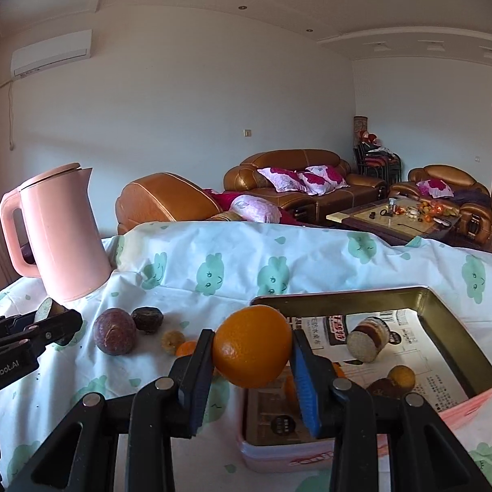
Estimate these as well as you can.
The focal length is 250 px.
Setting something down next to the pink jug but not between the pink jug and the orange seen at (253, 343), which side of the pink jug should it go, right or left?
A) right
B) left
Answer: B)
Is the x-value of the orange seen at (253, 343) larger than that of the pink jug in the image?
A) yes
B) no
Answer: A)
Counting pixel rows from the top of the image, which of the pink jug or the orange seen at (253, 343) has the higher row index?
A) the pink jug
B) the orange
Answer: B)
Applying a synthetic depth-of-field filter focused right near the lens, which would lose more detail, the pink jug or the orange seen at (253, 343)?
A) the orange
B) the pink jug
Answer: B)
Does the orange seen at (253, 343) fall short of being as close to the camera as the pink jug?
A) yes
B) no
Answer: B)
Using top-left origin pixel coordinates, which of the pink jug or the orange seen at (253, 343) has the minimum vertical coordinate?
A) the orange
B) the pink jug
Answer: B)
